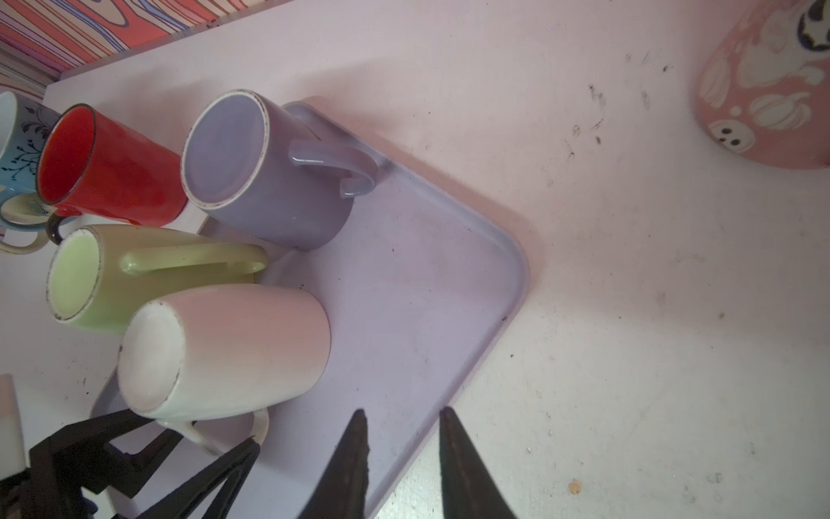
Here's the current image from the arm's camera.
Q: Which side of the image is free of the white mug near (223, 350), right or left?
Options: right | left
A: right
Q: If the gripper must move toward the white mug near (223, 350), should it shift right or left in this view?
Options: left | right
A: left
